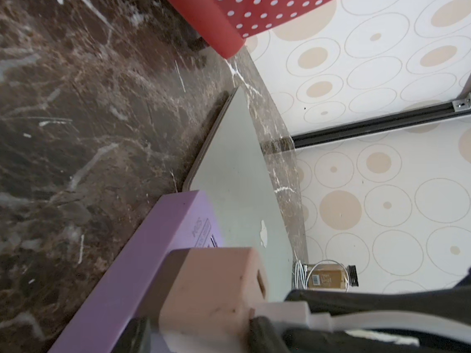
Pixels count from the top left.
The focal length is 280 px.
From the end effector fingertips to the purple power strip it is 0.062 m.
